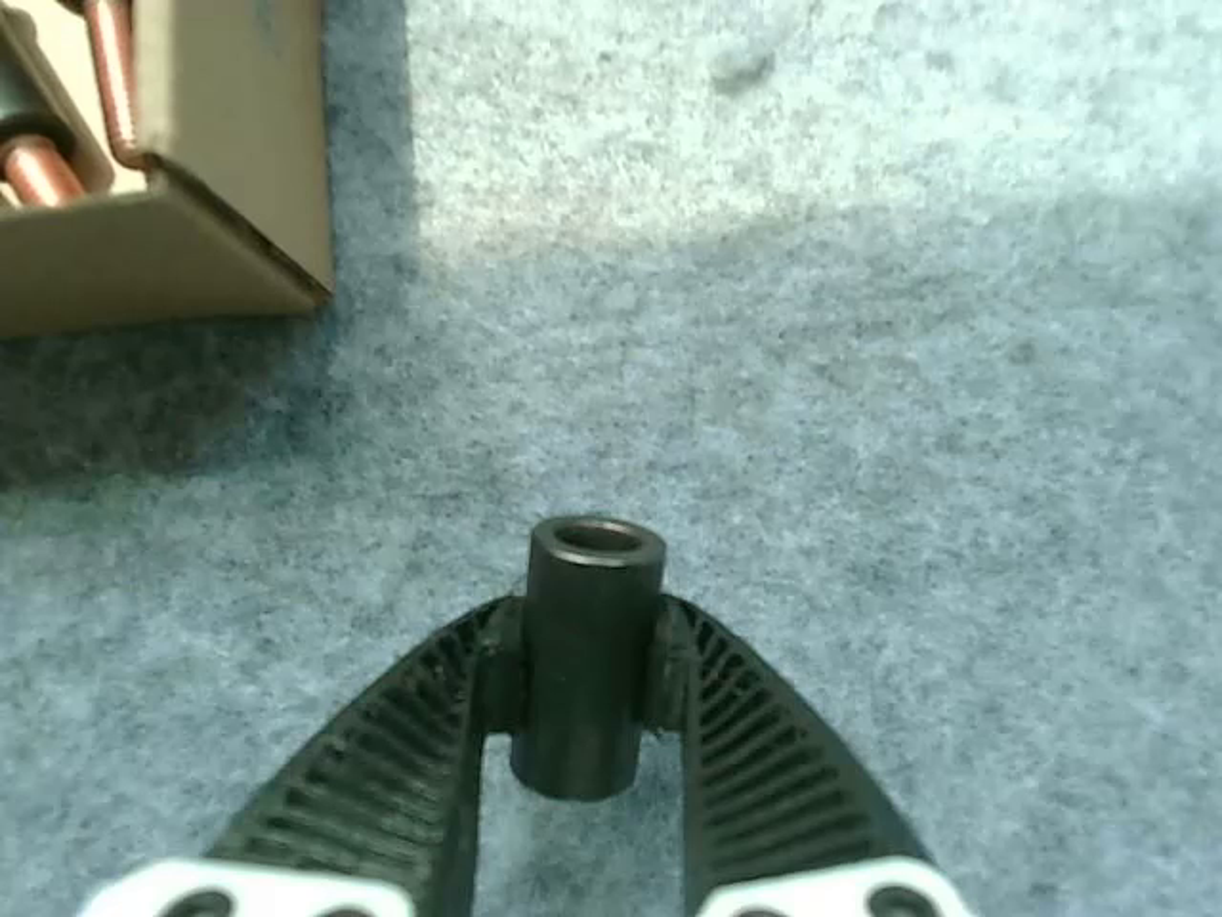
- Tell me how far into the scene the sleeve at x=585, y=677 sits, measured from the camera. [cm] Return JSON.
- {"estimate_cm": 11.4}
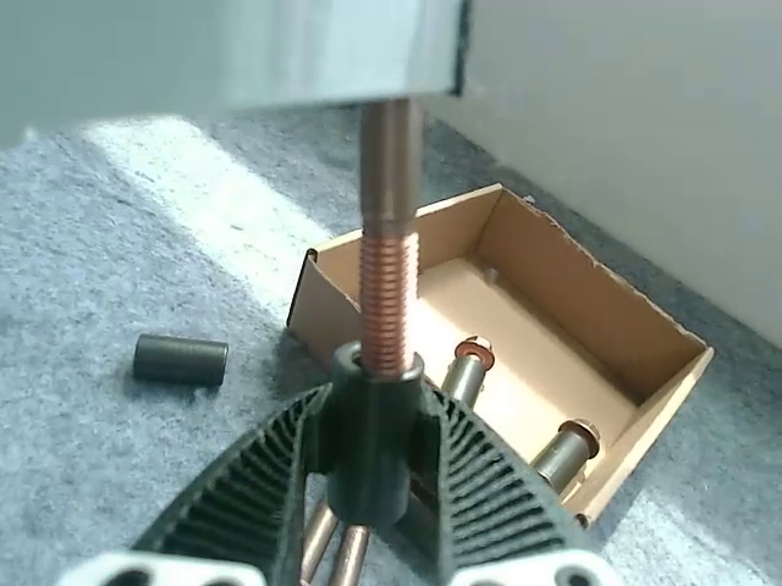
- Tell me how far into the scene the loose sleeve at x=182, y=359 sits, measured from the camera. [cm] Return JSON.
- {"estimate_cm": 22.1}
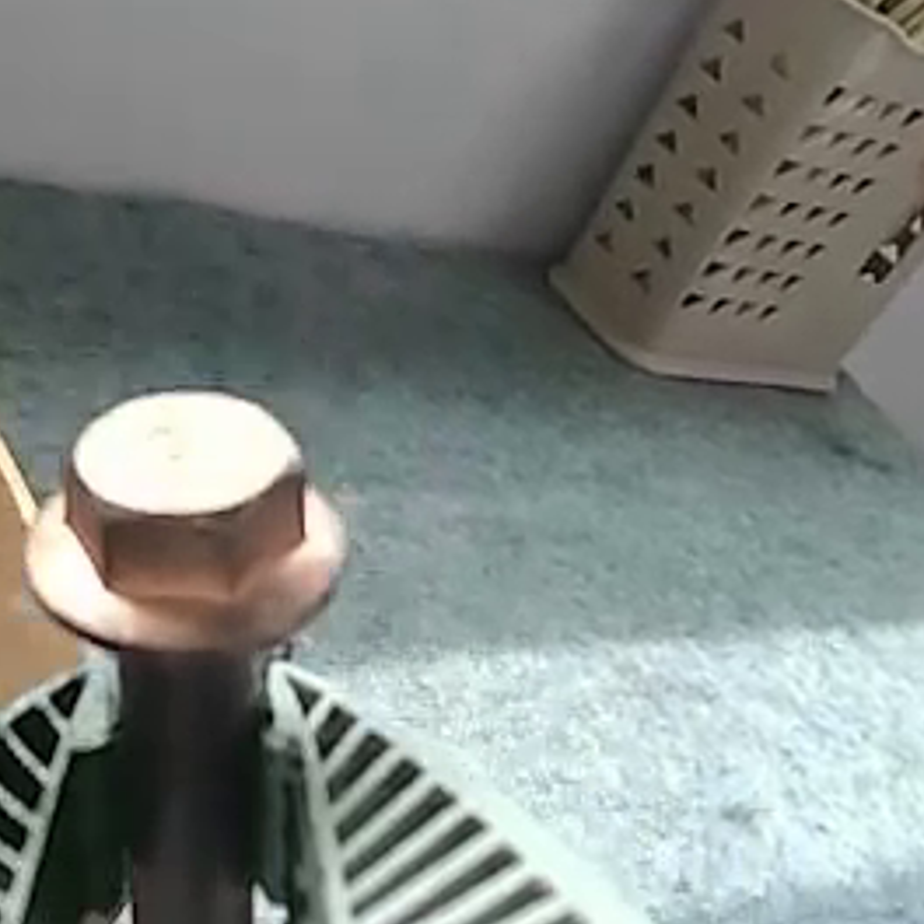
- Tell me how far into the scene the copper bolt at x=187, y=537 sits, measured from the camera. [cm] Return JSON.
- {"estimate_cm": 10.5}
